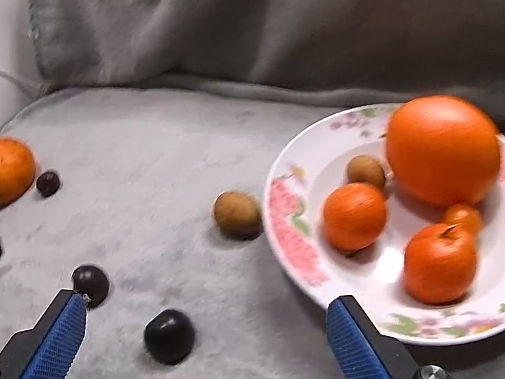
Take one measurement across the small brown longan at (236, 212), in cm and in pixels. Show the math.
Actual size ≈ 2.8 cm
Edge pixels: (236, 190), (236, 237)
Size in the image = 237 - 190 = 47 px
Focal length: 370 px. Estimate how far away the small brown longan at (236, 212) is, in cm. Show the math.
Distance = focal length × actual size / size in the image = 370 × 2.8 / 47 = 22.0 cm
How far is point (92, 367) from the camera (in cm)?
18.1
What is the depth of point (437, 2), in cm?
20.0
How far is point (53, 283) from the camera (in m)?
0.235
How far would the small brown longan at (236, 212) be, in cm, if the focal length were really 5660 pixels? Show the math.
Distance = focal length × actual size / size in the image = 5660 × 2.8 / 47 = 337.2 cm
